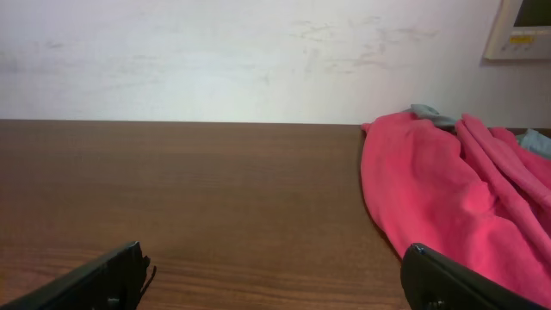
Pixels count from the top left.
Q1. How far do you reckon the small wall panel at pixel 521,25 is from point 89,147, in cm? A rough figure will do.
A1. About 83 cm apart.

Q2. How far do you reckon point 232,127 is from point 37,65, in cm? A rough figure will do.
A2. About 46 cm apart.

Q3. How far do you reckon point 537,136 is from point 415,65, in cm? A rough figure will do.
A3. About 23 cm apart.

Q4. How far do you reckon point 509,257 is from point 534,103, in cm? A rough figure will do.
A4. About 49 cm apart.

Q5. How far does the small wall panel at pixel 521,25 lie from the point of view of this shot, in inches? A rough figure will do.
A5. Maybe 19 in.

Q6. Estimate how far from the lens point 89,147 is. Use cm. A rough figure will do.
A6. Around 55 cm.

